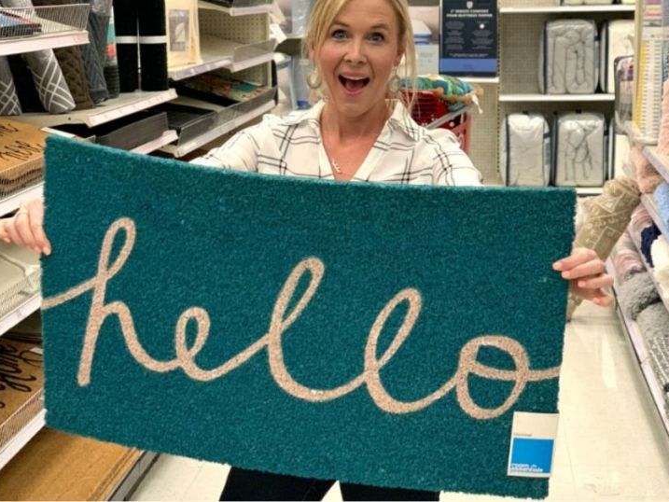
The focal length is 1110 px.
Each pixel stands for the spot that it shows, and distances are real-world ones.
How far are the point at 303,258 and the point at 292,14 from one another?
7739 millimetres

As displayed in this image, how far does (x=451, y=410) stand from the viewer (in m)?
1.41

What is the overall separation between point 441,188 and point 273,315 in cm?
27

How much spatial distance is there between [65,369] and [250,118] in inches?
159

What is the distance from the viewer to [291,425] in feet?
4.70

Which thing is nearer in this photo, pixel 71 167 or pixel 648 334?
pixel 71 167

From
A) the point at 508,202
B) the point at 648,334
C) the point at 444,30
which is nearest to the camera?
the point at 508,202

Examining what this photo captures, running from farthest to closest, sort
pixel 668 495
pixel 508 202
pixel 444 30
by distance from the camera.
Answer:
1. pixel 444 30
2. pixel 668 495
3. pixel 508 202

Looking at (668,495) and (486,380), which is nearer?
(486,380)

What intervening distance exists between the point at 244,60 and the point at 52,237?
405cm

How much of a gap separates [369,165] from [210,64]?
3.00m

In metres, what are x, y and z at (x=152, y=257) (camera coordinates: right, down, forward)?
(-0.23, 0.01, 1.42)

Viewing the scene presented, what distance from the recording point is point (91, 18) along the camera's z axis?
3.57m

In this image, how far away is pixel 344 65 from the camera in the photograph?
1845 millimetres

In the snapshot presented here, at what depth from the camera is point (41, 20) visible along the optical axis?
299 cm

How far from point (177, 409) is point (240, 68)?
3964 millimetres

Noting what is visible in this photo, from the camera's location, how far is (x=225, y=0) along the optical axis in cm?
520

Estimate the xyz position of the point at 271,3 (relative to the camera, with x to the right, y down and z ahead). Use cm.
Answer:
(-34, -132, 590)

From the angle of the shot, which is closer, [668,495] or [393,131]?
[393,131]

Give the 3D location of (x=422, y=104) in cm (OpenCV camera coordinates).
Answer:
(39, -65, 493)

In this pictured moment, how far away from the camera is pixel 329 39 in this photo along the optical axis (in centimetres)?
186

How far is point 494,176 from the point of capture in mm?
8864

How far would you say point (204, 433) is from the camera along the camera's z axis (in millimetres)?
1459
